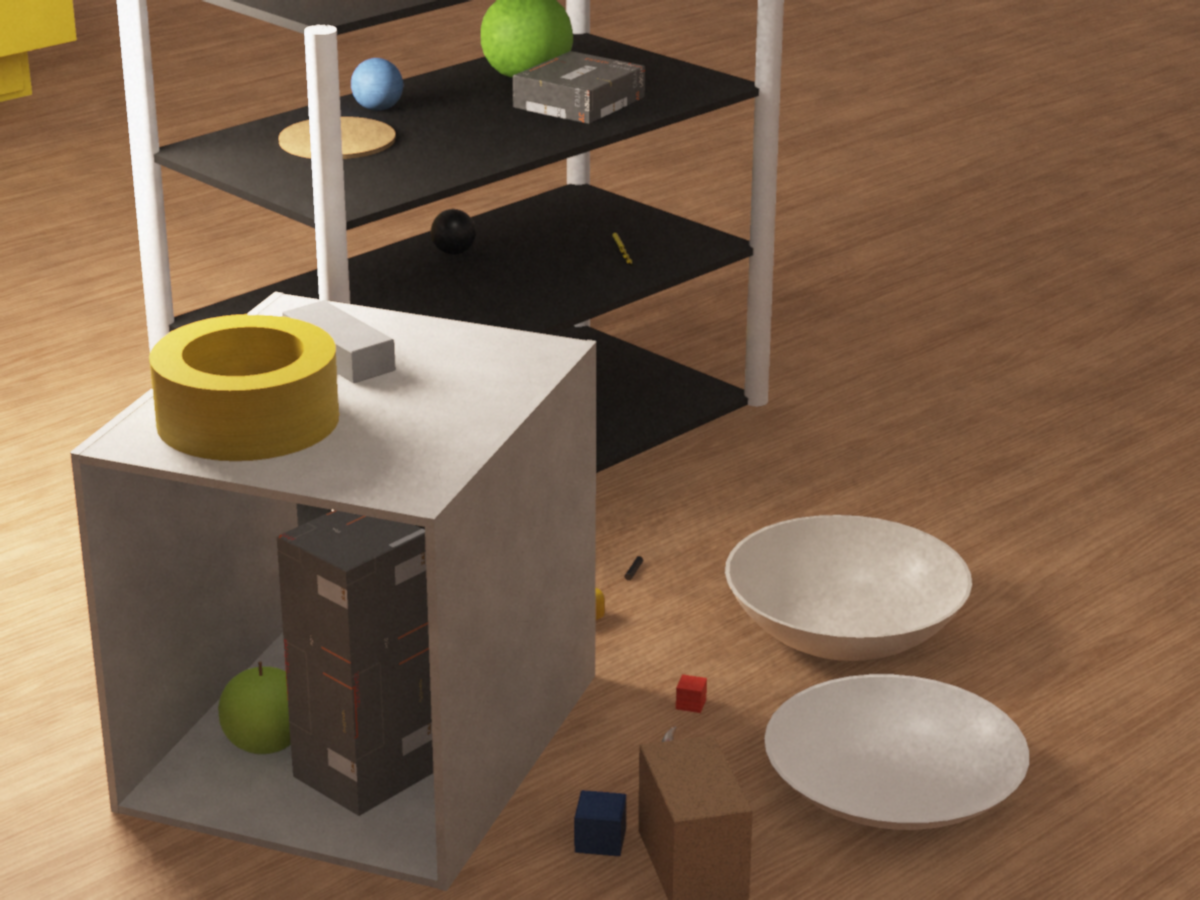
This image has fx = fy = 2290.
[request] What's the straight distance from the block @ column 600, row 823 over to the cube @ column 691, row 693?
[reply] about 0.6 feet
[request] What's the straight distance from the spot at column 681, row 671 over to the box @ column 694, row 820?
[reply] about 0.9 feet
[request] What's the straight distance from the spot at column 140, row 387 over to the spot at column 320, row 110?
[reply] about 1.9 feet
